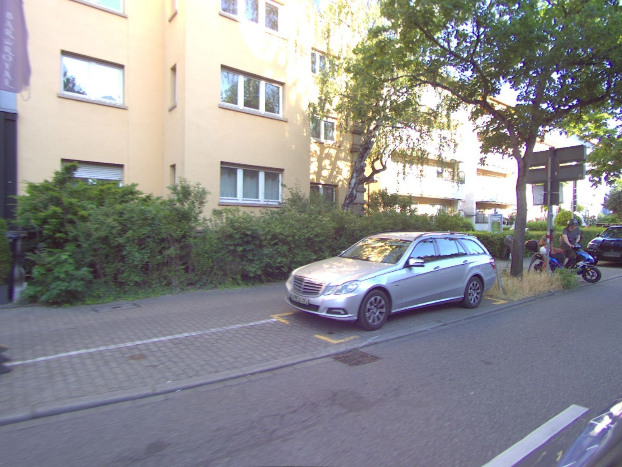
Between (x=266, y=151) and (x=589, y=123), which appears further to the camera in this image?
(x=589, y=123)

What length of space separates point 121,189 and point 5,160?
3166 millimetres

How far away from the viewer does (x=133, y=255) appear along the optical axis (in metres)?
8.11

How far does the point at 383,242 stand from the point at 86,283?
6.23 meters

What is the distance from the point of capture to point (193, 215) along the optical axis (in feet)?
31.4

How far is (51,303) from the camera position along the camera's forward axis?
23.5ft

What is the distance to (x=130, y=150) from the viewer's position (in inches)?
482

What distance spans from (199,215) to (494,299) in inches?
296

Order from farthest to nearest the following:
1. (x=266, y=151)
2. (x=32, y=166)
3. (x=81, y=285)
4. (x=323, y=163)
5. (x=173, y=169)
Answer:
(x=323, y=163) > (x=266, y=151) > (x=173, y=169) > (x=32, y=166) > (x=81, y=285)

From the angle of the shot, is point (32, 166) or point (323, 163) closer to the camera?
point (32, 166)

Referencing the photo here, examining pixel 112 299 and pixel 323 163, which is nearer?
pixel 112 299

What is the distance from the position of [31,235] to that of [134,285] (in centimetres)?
252

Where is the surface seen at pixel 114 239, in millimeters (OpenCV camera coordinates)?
(-4120, 125, 7891)

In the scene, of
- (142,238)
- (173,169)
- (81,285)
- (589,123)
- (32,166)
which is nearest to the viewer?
(81,285)

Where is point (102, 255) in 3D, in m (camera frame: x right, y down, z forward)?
(-4.34, 0.43, 7.82)

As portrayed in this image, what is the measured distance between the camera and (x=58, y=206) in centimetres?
760

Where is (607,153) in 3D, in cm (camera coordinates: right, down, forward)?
(1499, -390, 2025)

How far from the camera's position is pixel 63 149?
11047 millimetres

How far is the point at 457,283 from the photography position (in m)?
7.48

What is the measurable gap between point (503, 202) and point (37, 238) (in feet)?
117

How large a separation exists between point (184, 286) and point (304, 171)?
695 cm

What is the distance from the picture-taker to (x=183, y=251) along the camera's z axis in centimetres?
927

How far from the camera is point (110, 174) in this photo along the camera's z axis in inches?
473
